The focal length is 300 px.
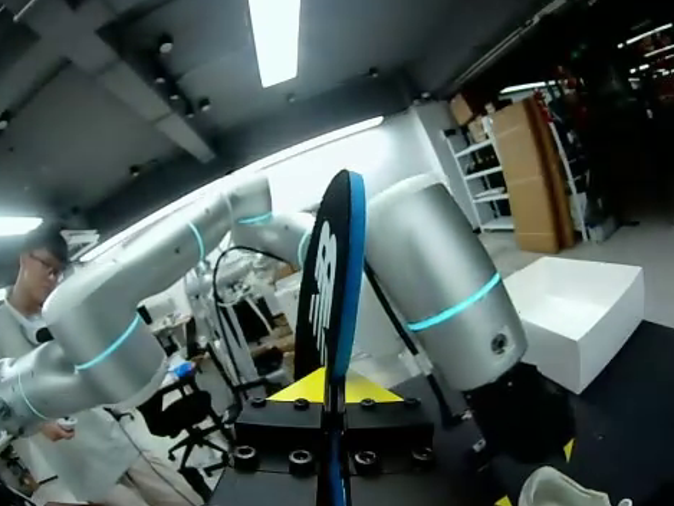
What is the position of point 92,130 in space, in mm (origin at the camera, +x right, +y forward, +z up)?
(-2954, 2577, 1519)

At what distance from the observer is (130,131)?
312.8cm

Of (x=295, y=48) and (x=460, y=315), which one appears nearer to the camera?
(x=460, y=315)

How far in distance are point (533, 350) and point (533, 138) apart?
3.096m

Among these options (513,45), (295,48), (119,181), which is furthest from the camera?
(119,181)

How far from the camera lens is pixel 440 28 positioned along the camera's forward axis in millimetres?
3376

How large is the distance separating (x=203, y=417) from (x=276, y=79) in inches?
104.53

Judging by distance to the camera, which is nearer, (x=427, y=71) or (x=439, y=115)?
(x=427, y=71)

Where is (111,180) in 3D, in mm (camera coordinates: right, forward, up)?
(-3847, 4054, 1271)

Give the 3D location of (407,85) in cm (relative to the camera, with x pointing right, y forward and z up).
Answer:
(126.8, 482.3, 304.0)

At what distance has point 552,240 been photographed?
281.4 cm

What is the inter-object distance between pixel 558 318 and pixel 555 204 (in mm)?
2908

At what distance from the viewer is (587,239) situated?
8.657 ft

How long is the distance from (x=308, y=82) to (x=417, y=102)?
1.999 meters

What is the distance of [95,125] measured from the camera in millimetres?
2537

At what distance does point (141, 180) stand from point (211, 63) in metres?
2.911

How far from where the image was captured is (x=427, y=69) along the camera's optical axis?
4.294 metres

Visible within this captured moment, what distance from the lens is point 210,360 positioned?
7.716ft

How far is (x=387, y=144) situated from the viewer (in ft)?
16.169

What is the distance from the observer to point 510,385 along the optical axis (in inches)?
8.96

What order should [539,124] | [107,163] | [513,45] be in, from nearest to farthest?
[539,124]
[513,45]
[107,163]

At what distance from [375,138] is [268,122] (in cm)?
184.1

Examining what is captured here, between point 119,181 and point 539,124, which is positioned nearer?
point 539,124
